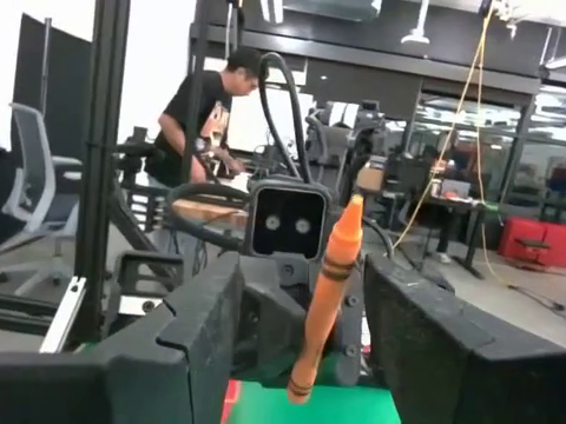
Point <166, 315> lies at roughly 0.069 m from the camera.
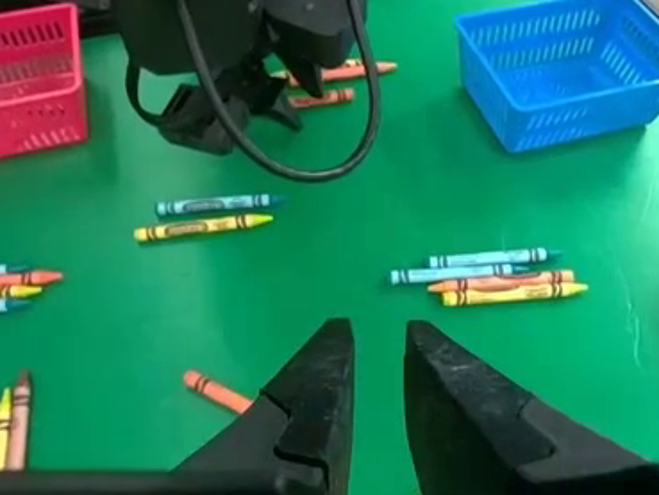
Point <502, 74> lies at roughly 0.485 m from the camera.
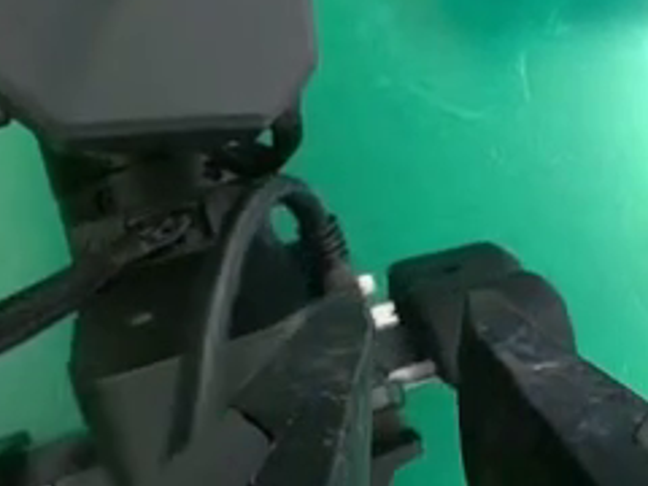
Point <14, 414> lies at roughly 0.283 m from the camera.
